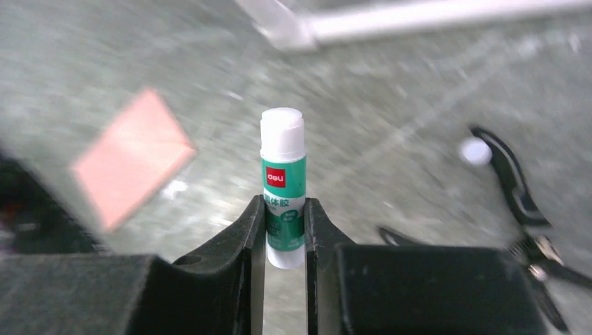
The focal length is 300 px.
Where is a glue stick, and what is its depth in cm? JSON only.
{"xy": [282, 121], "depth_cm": 11.7}
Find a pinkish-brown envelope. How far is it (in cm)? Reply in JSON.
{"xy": [140, 150], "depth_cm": 37.4}
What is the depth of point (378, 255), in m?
0.04
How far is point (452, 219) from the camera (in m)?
0.27
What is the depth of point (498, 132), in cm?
26.2
